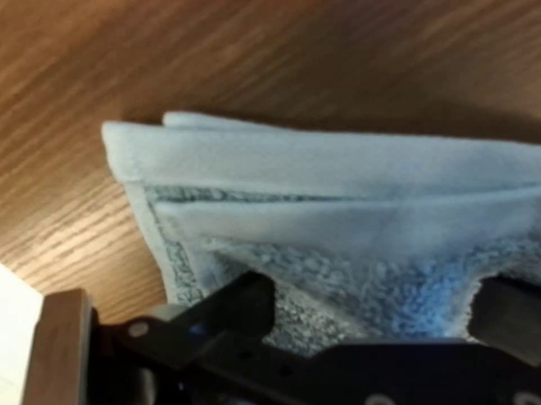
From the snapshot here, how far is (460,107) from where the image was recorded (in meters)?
0.108

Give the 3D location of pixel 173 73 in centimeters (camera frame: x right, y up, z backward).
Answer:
(-2.6, 3.4, -11.1)

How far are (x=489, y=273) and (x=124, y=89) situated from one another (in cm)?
12.4

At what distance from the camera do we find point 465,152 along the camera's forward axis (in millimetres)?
112

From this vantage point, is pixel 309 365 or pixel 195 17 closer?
pixel 309 365

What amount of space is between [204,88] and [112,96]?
26mm

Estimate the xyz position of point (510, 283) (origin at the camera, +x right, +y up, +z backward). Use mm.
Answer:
(73, -25, -123)

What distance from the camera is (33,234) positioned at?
0.484ft

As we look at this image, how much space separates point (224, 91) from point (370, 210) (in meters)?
0.054

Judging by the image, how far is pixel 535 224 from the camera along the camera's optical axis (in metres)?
0.120

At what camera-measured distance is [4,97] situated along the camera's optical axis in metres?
0.119

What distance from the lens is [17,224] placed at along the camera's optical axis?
14.6 centimetres

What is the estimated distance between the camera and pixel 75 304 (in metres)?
0.108

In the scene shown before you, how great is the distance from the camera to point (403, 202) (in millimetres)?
120

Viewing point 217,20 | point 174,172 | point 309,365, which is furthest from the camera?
point 174,172

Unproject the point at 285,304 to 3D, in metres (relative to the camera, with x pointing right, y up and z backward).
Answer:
(0.005, -0.036, -0.147)

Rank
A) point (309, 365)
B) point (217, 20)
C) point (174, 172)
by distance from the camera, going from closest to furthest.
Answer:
1. point (309, 365)
2. point (217, 20)
3. point (174, 172)

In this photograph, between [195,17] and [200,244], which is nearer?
[195,17]

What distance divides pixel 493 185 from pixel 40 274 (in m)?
0.159

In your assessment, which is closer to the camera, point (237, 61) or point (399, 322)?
point (237, 61)

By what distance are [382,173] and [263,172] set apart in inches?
1.34

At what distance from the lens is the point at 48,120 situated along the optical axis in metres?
0.122

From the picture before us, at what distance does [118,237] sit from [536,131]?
13.4 centimetres
